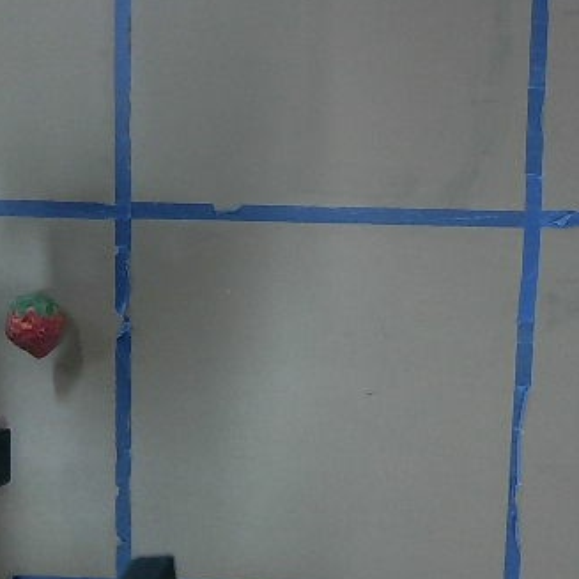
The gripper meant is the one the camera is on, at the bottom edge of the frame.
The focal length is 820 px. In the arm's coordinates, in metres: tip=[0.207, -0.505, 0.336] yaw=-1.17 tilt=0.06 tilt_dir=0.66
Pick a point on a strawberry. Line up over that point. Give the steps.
Strawberry: at (36, 321)
Spot straight below the gripper: (395, 343)
Gap right in the picture: about -0.204 m
Gap up in the picture: about 0.020 m
Picture right, in the arm's axes = (cos(yaw), sin(yaw)) = (cos(-1.17), sin(-1.17)) = (0.390, -0.921)
Picture up, in the arm's axes = (-sin(yaw), cos(yaw)) = (0.921, 0.390)
Move = gap right * picture right + gap up * picture up = -0.204 * (0.390, -0.921) + 0.020 * (0.921, 0.390) = (-0.061, 0.196) m
Target = tip + move = (0.207, -0.505) + (-0.061, 0.196) = (0.146, -0.309) m
Length of the move = sqrt((-0.061)^2 + 0.196^2) = 0.205 m
Lined up to begin with (within 0.02 m)? 0.205 >= 0.02, so no
